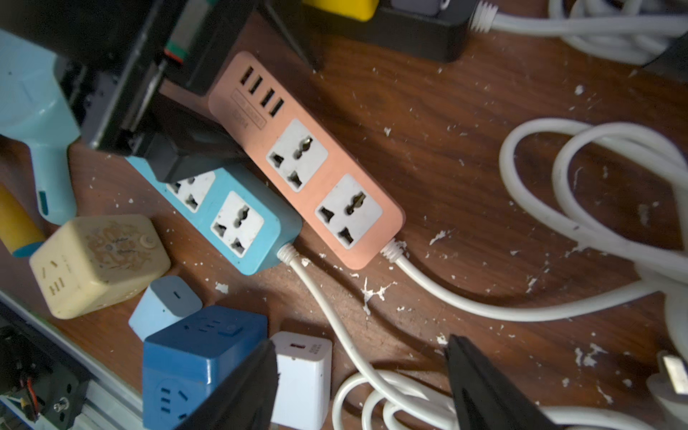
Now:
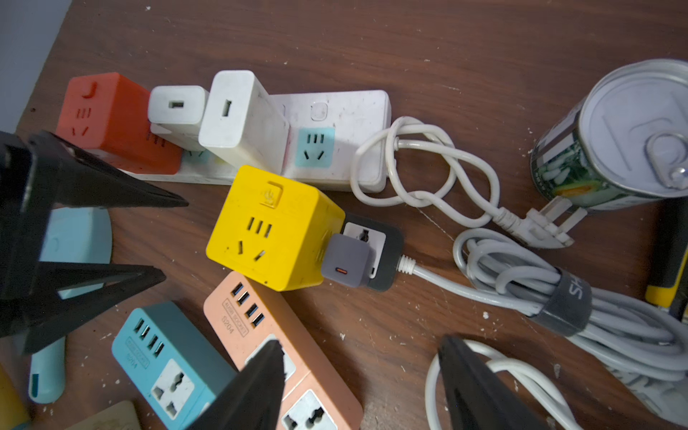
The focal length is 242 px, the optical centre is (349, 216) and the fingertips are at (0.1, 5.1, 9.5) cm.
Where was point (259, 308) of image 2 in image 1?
[277, 93]
